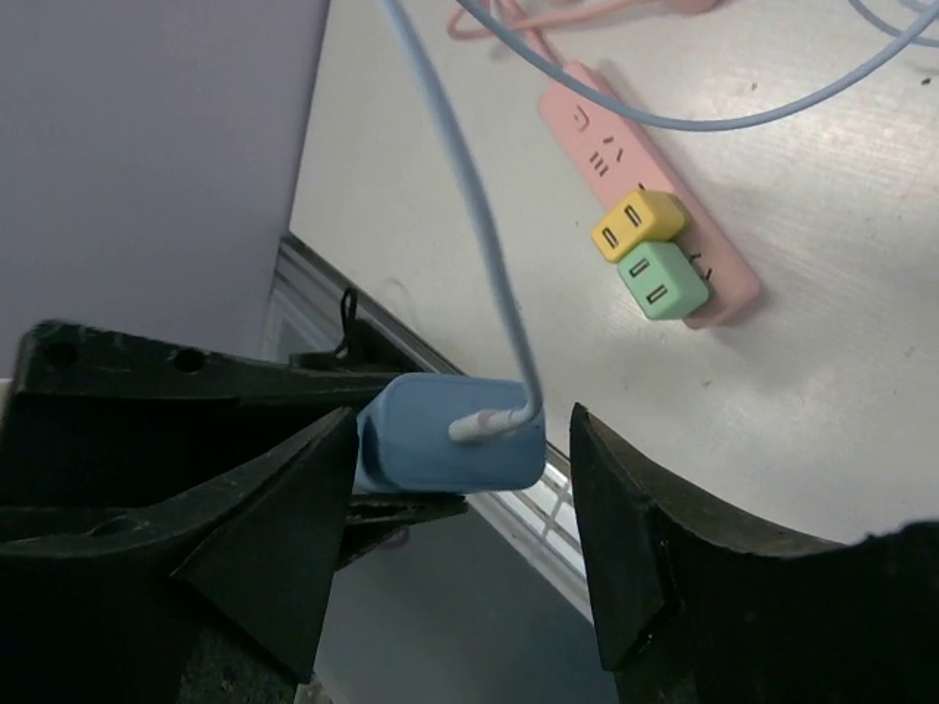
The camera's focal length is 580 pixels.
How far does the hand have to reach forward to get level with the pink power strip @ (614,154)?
25.4 centimeters
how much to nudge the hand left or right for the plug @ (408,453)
1.2 centimeters left
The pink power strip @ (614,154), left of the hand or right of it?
right
